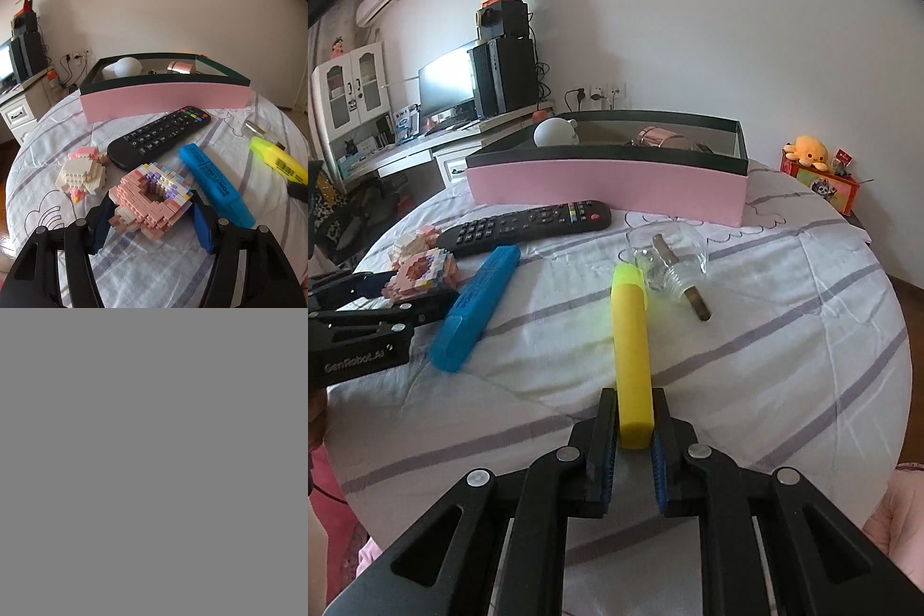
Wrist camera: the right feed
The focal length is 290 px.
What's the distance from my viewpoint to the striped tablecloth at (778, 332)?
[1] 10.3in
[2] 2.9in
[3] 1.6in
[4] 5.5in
[4]
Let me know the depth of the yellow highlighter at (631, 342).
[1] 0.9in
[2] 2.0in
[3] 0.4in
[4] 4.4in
[4]
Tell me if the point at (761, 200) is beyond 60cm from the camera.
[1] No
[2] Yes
[1]
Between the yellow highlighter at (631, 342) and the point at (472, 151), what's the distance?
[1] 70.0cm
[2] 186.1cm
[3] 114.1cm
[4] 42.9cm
[3]
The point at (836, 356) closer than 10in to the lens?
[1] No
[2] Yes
[2]
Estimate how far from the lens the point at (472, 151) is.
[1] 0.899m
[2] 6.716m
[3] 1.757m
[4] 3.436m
[1]
